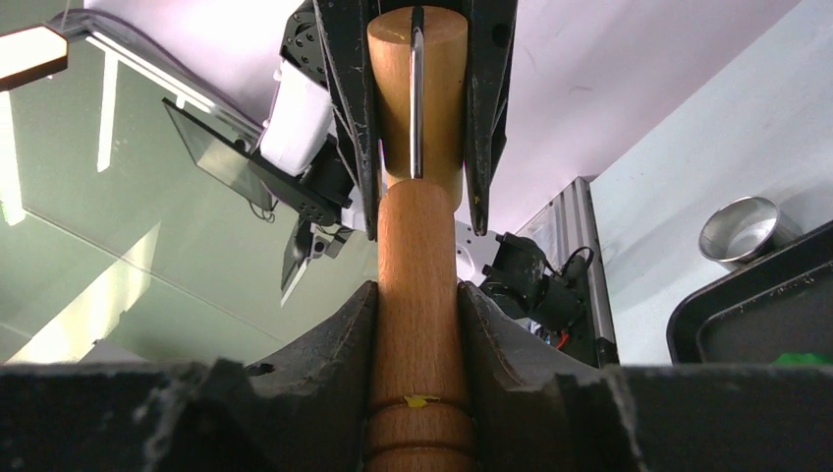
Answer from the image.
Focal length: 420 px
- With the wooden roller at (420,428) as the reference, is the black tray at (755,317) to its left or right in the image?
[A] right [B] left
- [A]
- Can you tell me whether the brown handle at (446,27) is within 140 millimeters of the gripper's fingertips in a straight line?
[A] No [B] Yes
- [B]
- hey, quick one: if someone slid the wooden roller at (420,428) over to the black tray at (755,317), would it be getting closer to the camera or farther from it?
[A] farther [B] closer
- [A]
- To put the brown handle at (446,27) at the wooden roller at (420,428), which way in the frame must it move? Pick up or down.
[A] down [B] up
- [A]
